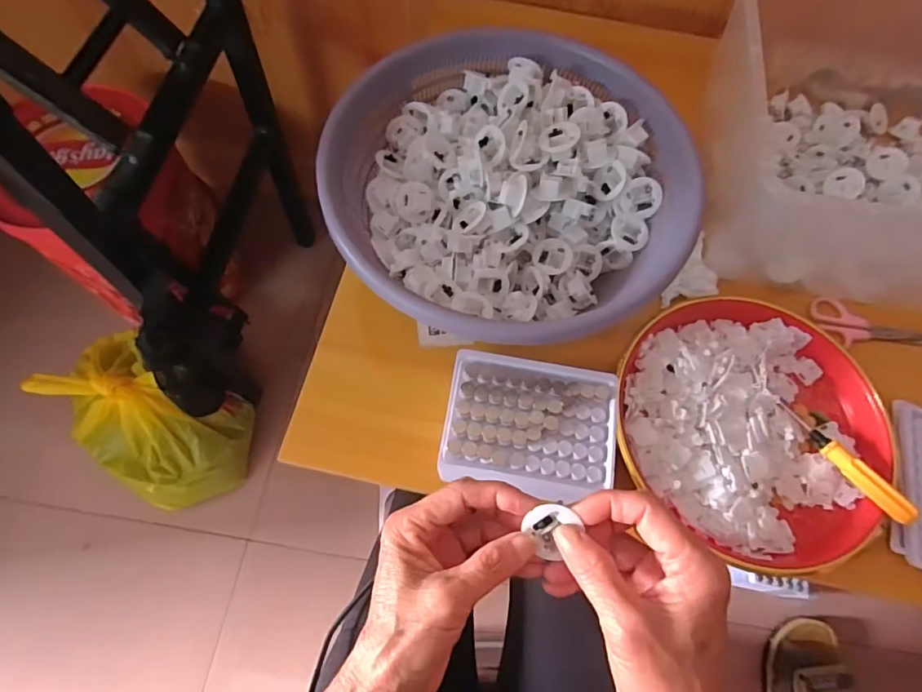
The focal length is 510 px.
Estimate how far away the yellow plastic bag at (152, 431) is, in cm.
84.4
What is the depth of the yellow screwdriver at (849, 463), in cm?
39.9
